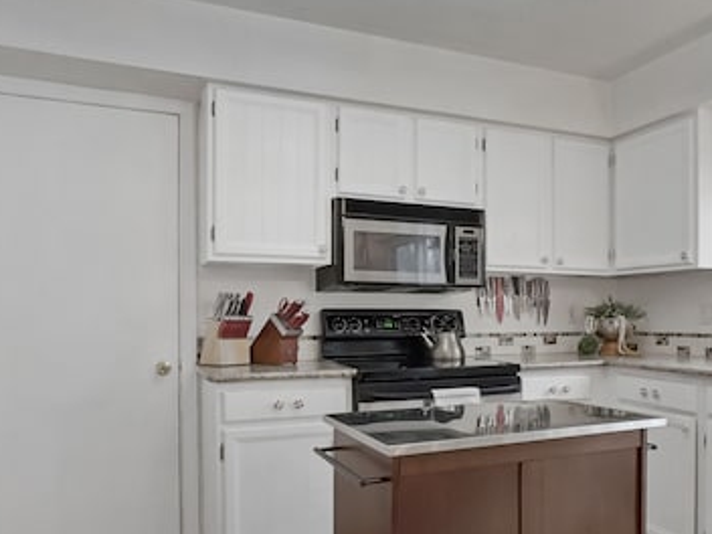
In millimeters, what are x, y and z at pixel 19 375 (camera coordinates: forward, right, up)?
(3158, -1473, -492)

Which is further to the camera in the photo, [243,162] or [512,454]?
[243,162]

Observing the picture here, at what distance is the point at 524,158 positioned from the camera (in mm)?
3679

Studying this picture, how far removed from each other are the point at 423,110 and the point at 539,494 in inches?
92.2

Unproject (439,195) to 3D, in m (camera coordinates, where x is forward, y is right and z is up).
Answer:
(3.47, 0.44, 0.36)

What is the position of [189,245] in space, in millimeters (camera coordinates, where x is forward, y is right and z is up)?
(3416, -793, 92)

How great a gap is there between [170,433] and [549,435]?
232cm

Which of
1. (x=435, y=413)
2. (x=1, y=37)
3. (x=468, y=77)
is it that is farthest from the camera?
(x=468, y=77)

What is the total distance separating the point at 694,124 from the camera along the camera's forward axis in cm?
324

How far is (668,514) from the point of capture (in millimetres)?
2900

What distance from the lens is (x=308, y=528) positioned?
9.32ft

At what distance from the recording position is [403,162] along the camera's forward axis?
341 centimetres

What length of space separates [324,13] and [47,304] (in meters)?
1.80

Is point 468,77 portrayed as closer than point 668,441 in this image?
No

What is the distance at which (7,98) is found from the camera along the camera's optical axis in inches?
127

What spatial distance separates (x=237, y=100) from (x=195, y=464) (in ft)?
5.72

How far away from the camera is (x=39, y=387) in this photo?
10.4 feet

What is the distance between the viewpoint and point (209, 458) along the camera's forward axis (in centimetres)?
299

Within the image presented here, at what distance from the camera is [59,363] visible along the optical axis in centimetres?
321

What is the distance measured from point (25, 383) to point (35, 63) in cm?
137

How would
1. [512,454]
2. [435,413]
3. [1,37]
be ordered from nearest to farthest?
[512,454], [435,413], [1,37]

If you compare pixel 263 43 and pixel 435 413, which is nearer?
pixel 435 413

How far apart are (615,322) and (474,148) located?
1.31 meters
